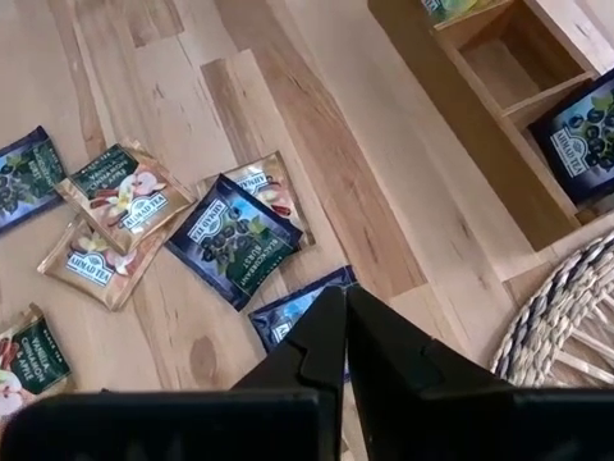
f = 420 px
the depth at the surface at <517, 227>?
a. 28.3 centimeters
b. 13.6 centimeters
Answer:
a. 28.3 centimeters
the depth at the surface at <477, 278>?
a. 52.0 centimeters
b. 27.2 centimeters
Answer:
b. 27.2 centimeters
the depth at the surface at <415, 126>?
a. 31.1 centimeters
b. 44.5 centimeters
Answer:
a. 31.1 centimeters
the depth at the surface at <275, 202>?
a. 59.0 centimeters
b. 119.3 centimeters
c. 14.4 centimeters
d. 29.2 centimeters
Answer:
d. 29.2 centimeters
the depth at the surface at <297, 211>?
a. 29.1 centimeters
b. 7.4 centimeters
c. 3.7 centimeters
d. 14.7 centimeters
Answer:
a. 29.1 centimeters
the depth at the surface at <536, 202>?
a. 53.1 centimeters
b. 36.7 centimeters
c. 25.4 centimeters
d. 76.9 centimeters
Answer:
c. 25.4 centimeters
